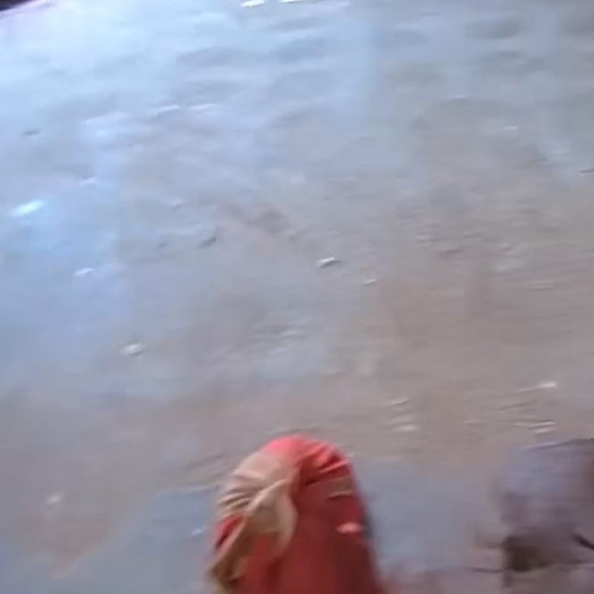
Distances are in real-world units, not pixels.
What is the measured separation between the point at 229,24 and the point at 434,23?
0.652m

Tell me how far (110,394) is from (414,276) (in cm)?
48.3

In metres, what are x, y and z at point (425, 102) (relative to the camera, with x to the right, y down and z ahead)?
(0.304, -0.459, 1.542)

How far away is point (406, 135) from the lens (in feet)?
4.745

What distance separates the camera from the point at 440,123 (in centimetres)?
147.1

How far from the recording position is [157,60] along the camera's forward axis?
196.7cm

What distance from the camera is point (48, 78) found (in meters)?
1.912

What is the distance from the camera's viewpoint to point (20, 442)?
3.107 ft

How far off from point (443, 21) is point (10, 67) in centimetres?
124.6

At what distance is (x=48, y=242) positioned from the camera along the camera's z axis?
4.329 feet

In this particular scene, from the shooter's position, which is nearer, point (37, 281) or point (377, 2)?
point (37, 281)

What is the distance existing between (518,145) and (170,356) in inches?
33.07

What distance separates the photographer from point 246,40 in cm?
201.0

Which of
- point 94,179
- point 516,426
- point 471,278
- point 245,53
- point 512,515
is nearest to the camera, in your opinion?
point 512,515

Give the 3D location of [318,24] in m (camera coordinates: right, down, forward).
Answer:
(0.072, -0.835, 2.043)

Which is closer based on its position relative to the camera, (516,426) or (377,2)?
(516,426)

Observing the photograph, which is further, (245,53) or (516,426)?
(245,53)

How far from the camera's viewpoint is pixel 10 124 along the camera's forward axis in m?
1.699

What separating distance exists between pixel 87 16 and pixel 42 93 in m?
0.646

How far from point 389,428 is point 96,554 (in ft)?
1.222

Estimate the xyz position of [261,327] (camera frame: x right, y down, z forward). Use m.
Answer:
(-0.049, 0.045, 1.072)

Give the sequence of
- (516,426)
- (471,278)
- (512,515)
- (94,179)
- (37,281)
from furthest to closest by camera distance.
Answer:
(94,179) > (37,281) > (471,278) > (516,426) > (512,515)

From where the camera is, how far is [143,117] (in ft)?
5.506
